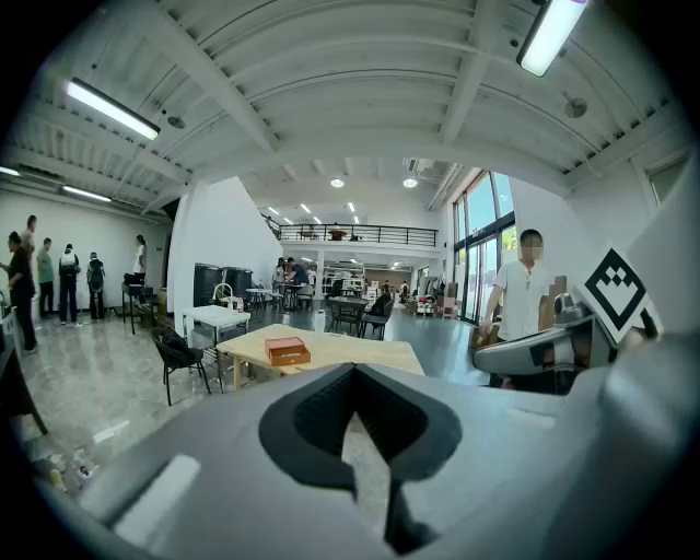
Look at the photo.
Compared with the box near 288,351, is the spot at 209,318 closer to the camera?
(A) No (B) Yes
A
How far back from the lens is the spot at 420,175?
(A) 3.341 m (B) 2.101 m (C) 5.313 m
C
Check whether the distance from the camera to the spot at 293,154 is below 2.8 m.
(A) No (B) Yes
B
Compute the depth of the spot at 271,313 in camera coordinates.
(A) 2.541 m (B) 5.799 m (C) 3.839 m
C
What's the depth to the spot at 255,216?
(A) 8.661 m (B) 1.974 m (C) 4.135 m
C
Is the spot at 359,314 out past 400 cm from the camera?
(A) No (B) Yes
A
